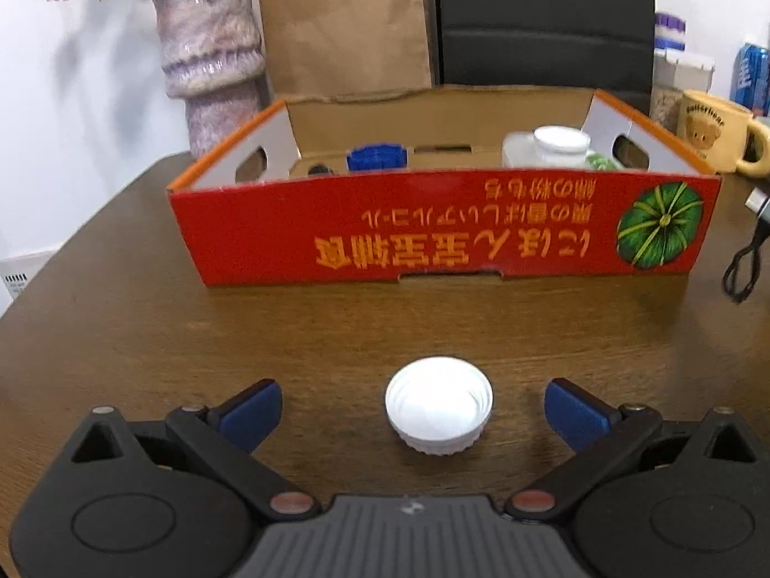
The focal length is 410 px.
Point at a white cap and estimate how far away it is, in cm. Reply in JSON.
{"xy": [439, 399], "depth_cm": 15.5}
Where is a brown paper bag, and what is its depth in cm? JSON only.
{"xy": [341, 1], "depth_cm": 40.4}
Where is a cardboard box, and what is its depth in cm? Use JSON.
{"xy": [458, 211], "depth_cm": 21.0}
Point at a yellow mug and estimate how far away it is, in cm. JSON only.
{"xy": [713, 124], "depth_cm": 35.3}
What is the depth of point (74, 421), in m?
0.16
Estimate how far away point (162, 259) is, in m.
0.29
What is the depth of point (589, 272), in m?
0.23
